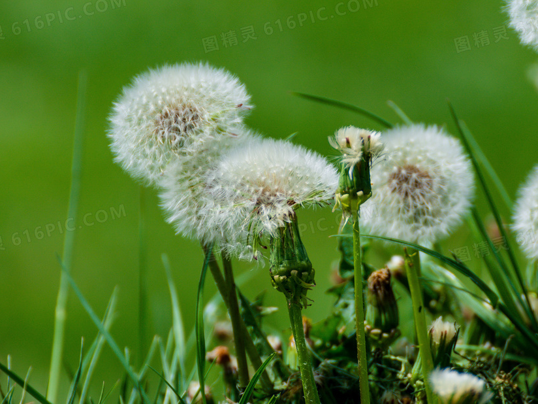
Q1. What distance separates the green stem located at <236, 323> from the camera? Use centimetres. Leave out the unit.
A1. 28.3

Q2. What distance separates the green grass blade located at <345, 106> from the camera? Use centimetres. Leave out the unit.
A2. 32.4

Q3. What distance separates the dandelion seed located at <174, 116> from the camera? Use centimetres. Leave out the unit.
A3. 28.2

Q4. What distance separates the surface at <404, 161> from the camera? Use centimetres. Leave out the unit.
A4. 30.0

Q5. What distance separates the surface at <143, 94> from the camera? Use centimetres. Leave out the unit.
A5. 29.3

Q6. What distance separates the surface at <222, 177> from the camera? Use centimetres. Leave out the unit.
A6. 26.6

Q7. Measure the green stem located at <236, 323> to the green grass blade located at <345, 106>, straight line. Use centimetres. Leave out the unit.
A7. 8.8

Q8. Check whether the distance from the camera to the surface at <426, 144> exceeds 60 cm.
A8. No.

